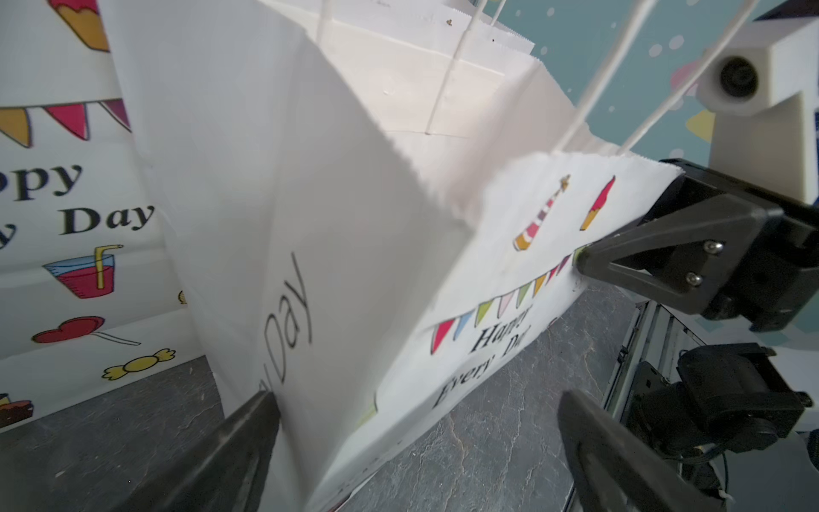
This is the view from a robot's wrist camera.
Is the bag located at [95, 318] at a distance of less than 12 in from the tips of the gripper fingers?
Yes.

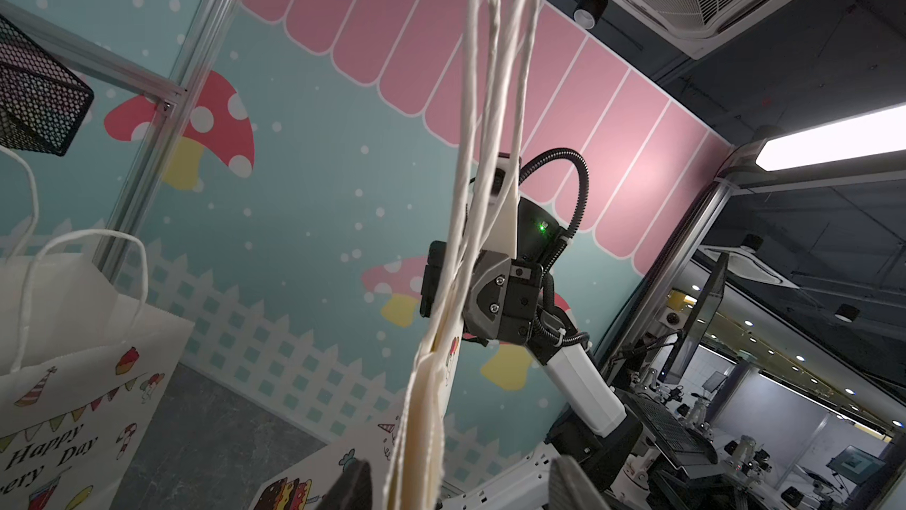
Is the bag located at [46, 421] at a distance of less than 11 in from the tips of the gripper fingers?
No.

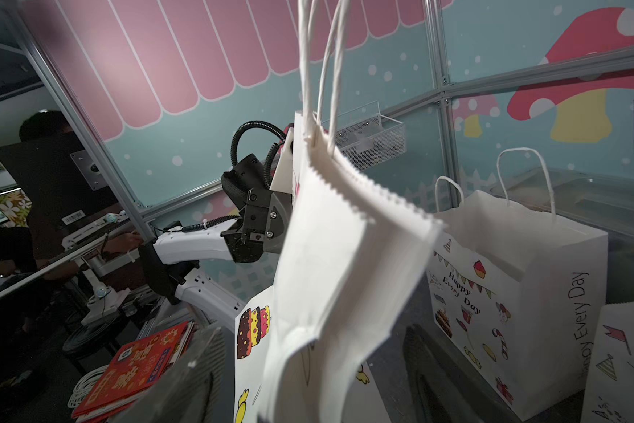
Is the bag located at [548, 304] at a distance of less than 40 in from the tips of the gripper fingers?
Yes.

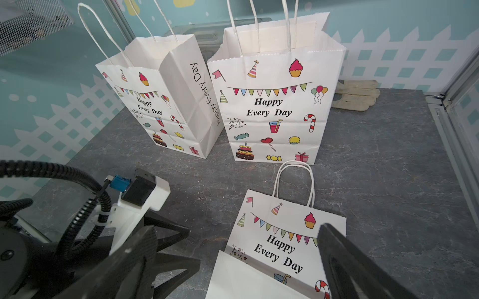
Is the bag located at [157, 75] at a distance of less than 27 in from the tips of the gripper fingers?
Yes.

